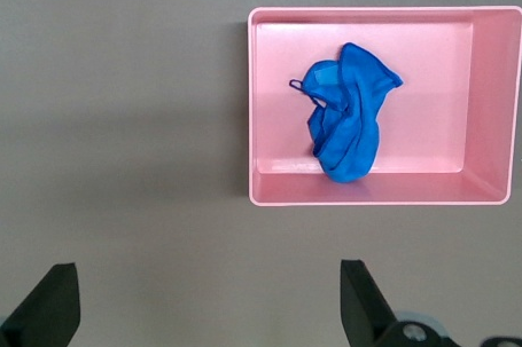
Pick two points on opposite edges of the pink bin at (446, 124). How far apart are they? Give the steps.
Real size ~ 33.6 cm
Edge pixels: (249, 107), (517, 105)
Size in pixels = sqrt((517 - 249)**2 + (107 - 105)**2) = 268 px
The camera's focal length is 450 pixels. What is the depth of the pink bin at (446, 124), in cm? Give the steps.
Depth = focal length * real size / size in pixels = 450 * 33.6 / 268 = 56.4 cm
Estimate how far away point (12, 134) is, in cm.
64.5
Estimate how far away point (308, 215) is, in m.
0.653
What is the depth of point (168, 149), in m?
0.642
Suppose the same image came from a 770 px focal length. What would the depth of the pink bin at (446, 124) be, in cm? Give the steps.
Depth = focal length * real size / size in pixels = 770 * 33.6 / 268 = 96.5 cm
